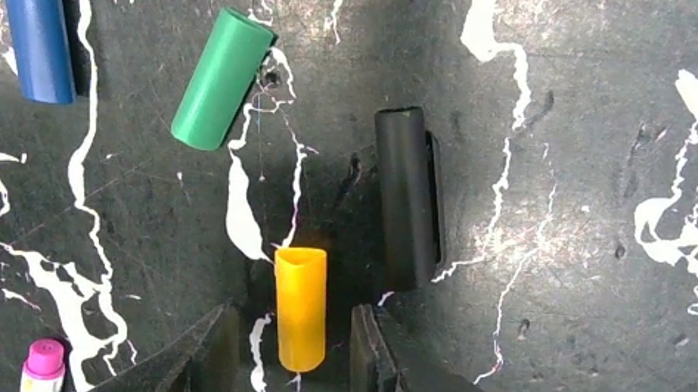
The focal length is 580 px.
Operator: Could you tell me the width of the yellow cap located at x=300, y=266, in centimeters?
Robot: 1.2 cm
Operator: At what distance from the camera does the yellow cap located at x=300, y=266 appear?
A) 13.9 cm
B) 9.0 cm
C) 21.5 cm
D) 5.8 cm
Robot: A) 13.9 cm
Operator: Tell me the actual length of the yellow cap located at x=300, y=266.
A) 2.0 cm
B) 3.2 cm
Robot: B) 3.2 cm
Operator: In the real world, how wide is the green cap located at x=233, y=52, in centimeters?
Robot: 1.2 cm
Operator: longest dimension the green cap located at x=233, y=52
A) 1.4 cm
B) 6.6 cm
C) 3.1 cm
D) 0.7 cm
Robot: C) 3.1 cm
